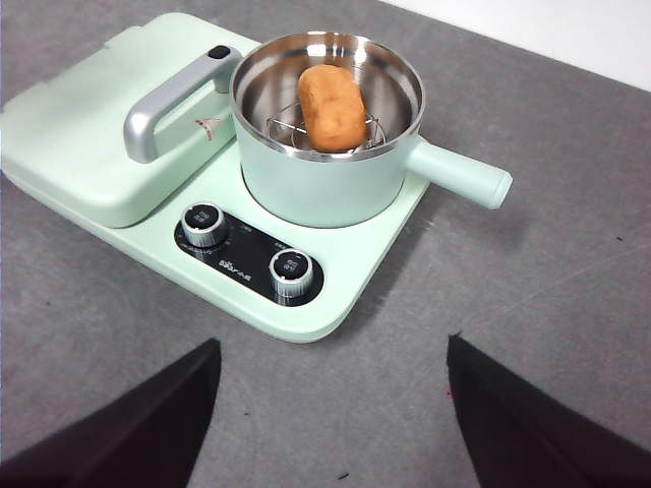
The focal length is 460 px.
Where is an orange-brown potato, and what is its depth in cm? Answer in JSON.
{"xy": [332, 107], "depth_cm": 36.1}
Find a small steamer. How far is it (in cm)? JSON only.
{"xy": [320, 172], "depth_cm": 33.6}
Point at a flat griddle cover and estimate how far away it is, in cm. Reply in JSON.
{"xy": [93, 141], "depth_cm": 38.7}
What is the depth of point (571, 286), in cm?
44.0
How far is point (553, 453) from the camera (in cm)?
7.3
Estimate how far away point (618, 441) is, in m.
0.075
